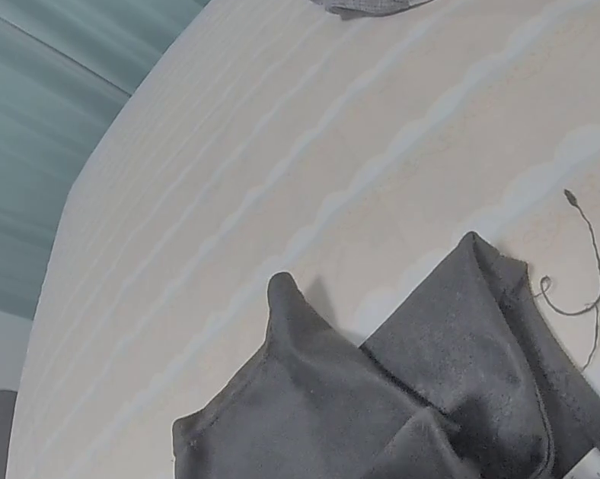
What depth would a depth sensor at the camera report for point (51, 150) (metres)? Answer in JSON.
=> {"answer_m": 1.59}
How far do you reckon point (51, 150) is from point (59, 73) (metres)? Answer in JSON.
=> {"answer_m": 0.34}
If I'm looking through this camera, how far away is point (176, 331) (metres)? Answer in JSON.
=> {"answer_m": 0.30}
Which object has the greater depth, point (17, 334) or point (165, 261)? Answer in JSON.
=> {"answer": "point (17, 334)"}
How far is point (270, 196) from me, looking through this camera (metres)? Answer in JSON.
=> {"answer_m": 0.28}
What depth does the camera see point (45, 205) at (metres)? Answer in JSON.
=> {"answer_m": 1.77}
